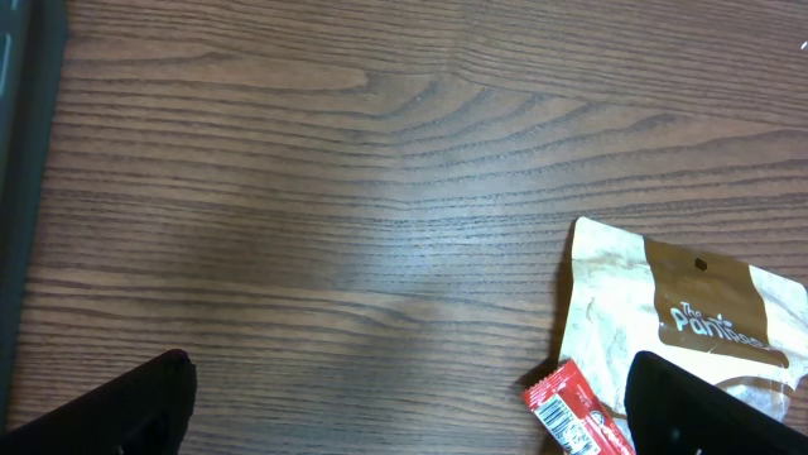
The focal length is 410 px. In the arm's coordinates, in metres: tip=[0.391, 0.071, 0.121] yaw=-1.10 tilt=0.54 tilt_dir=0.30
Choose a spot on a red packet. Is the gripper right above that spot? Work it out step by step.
Red packet: pixel (562, 402)
Where the gripper would land: (378, 309)
Error right in the image ≈ 0.095 m
Error up in the image ≈ -0.046 m
Image right, in the arm's axes = (cos(yaw), sin(yaw)) = (cos(-1.10), sin(-1.10)) = (0.454, -0.891)
Image up, in the arm's axes = (-sin(yaw), cos(yaw)) = (0.891, 0.454)
Move = error right · image right + error up · image up = 0.095 · (0.454, -0.891) + (-0.046) · (0.891, 0.454) = (0.002, -0.106) m
Goal = tip + move = (0.391, 0.071) + (0.002, -0.106) = (0.393, -0.035) m
Distance to move = √(0.002² + (-0.106)²) = 0.106 m
Lined up (within 0.02 m)? 0.106 ≥ 0.02, so no
